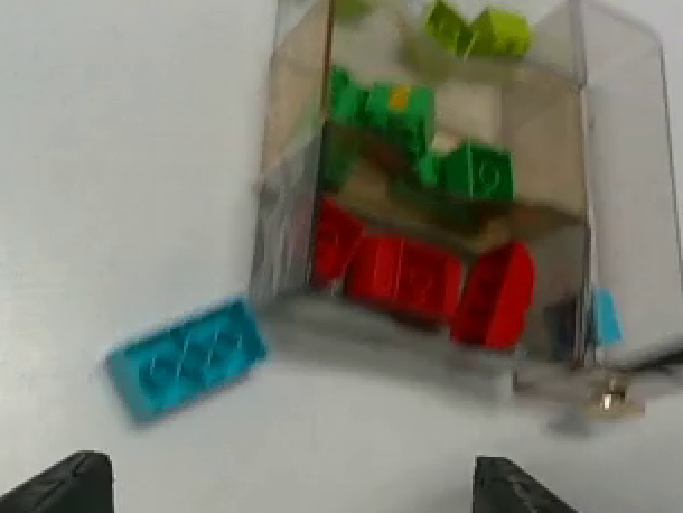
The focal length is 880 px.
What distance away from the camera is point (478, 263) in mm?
492

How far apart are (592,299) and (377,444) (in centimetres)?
13.3

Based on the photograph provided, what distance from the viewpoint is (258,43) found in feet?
1.552

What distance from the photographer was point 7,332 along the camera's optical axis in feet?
1.160

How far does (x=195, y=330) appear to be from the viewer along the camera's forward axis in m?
0.382

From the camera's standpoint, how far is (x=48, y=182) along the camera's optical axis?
1.263 ft

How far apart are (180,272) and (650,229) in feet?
0.940

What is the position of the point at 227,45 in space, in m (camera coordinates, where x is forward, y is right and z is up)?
(0.461, -0.058, 0.105)

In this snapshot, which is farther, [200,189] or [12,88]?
[200,189]

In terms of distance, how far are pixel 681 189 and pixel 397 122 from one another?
28.2 cm

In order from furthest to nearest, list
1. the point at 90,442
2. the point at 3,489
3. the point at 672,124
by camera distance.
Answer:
the point at 672,124, the point at 90,442, the point at 3,489

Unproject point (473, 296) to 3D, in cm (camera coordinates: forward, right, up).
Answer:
(48.2, 7.2, -2.3)

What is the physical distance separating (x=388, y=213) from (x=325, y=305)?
4.14 inches

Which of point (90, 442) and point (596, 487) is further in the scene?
point (596, 487)

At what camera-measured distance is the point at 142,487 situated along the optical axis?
0.362 metres

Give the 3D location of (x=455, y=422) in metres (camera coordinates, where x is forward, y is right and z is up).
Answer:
(0.463, 0.061, -0.088)

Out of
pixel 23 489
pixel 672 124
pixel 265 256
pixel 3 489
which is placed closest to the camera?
pixel 23 489

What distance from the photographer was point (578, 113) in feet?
1.624

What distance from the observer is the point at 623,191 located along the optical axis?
563 mm

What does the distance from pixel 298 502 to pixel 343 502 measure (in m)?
0.025

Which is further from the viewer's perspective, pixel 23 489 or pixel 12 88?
pixel 12 88

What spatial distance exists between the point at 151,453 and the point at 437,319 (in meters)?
0.164

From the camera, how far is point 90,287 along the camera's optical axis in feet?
1.243
